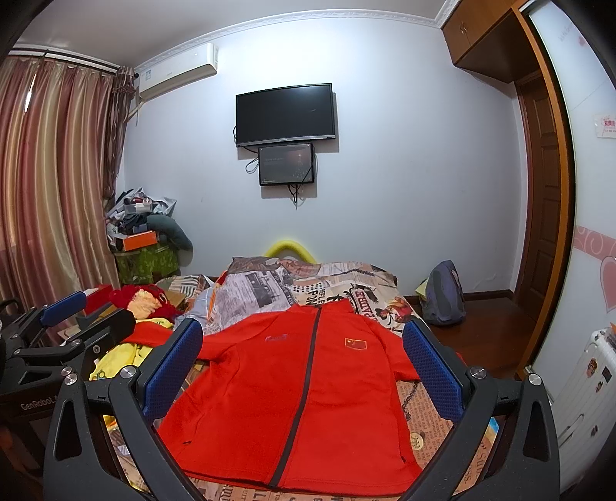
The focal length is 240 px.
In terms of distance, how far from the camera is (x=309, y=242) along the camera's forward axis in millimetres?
1751

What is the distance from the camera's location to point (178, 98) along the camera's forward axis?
1.536 meters

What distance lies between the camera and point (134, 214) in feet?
4.869

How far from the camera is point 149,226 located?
148.9 centimetres

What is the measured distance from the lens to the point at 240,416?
0.339 m

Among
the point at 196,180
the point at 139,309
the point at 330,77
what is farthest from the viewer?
the point at 196,180

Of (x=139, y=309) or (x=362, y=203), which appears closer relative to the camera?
(x=139, y=309)

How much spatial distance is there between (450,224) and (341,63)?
1.481 m

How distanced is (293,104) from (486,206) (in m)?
1.686

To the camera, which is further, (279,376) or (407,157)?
(407,157)

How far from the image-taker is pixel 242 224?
5.855ft

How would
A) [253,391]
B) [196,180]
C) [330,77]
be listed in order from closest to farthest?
[253,391]
[330,77]
[196,180]

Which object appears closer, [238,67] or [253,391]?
[253,391]

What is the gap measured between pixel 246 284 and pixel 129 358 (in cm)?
51.7

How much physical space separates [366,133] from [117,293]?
5.669 feet

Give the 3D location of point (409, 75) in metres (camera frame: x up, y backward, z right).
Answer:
(1.347, -1.262, 0.819)

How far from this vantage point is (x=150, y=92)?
1.465 metres

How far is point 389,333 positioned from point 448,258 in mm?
1396

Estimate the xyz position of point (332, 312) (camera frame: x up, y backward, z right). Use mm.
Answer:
(-175, -696, 96)

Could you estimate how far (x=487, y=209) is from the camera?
145.1 cm

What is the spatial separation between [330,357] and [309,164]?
51.93 inches

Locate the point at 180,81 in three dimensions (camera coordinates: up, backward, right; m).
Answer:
(1.505, -1.449, -1.043)

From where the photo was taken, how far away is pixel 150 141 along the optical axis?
1.673 meters
